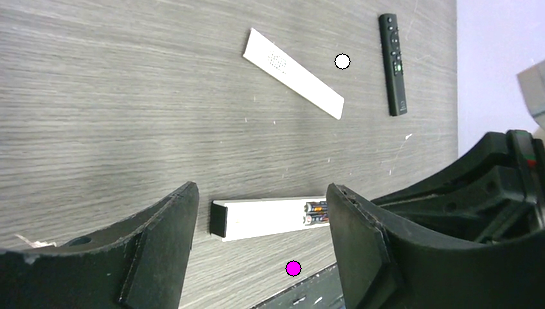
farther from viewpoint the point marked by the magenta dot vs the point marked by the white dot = point marked by the white dot
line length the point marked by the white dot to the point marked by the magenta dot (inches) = 10.0
